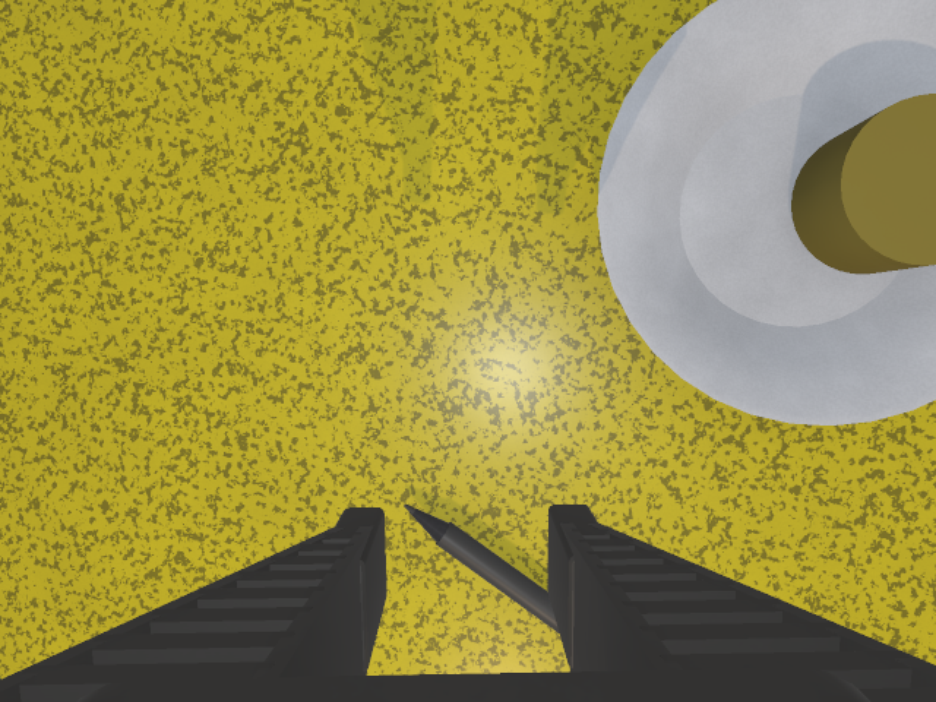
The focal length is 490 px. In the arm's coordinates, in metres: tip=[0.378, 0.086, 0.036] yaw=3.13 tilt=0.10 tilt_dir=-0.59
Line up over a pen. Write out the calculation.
Pen: at (487, 566)
Where the gripper would land: (484, 453)
Offset right in the picture ~ 0.001 m
Offset up in the picture ~ -0.039 m
Picture right, in the arm's axes = (cos(yaw), sin(yaw)) = (cos(3.13), sin(3.13)) = (-1.000, 0.012)
Picture up, in the arm's axes = (-sin(yaw), cos(yaw)) = (-0.012, -1.000)
Move = offset right * picture right + offset up * picture up = 0.001 * (-1.000, 0.012) + (-0.039) * (-0.012, -1.000) = (-0.001, 0.039) m
New position = tip + move = (0.378, 0.086) + (-0.001, 0.039) = (0.377, 0.125) m
Distance to move = sqrt((-0.001)**2 + 0.039**2) = 0.039 m
Lined up already (within 0.02 m)? 0.039 >= 0.02, so no
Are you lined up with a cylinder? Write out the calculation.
Cylinder: at (873, 192)
Where the gripper would land: (484, 453)
Offset right in the picture ~ 0.114 m
Offset up in the picture ~ 0.084 m
Picture right, in the arm's axes = (cos(yaw), sin(yaw)) = (cos(3.13), sin(3.13)) = (-1.000, 0.012)
Picture up, in the arm's axes = (-sin(yaw), cos(yaw)) = (-0.012, -1.000)
Move = offset right * picture right + offset up * picture up = 0.114 * (-1.000, 0.012) + 0.084 * (-0.012, -1.000) = (-0.115, -0.083) m
New position = tip + move = (0.378, 0.086) + (-0.115, -0.083) = (0.263, 0.003) m
Distance to move = sqrt((-0.115)**2 + (-0.083)**2) = 0.142 m
Lined up (within 0.02 m)? 0.142 >= 0.02, so no
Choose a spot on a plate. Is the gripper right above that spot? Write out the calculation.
Plate: at (731, 217)
Where the gripper would land: (484, 453)
Offset right in the picture ~ 0.087 m
Offset up in the picture ~ 0.084 m
Picture right, in the arm's axes = (cos(yaw), sin(yaw)) = (cos(3.13), sin(3.13)) = (-1.000, 0.012)
Picture up, in the arm's axes = (-sin(yaw), cos(yaw)) = (-0.012, -1.000)
Move = offset right * picture right + offset up * picture up = 0.087 * (-1.000, 0.012) + 0.084 * (-0.012, -1.000) = (-0.088, -0.083) m
New position = tip + move = (0.378, 0.086) + (-0.088, -0.083) = (0.290, 0.003) m
Distance to move = sqrt((-0.088)**2 + (-0.083)**2) = 0.121 m
Lined up (within 0.02 m)? 0.121 >= 0.02, so no
